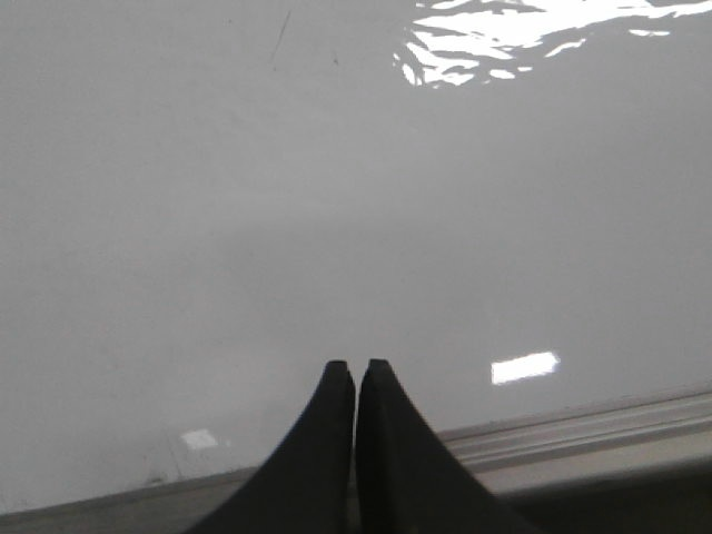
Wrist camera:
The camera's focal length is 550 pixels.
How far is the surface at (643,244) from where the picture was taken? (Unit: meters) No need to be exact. 0.15 m
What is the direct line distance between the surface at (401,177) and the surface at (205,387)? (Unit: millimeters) 88 mm
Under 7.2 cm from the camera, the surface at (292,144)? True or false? False
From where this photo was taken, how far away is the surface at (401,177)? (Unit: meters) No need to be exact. 0.16 m
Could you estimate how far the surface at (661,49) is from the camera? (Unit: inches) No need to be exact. 6 in
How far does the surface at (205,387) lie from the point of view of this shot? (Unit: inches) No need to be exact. 7 in
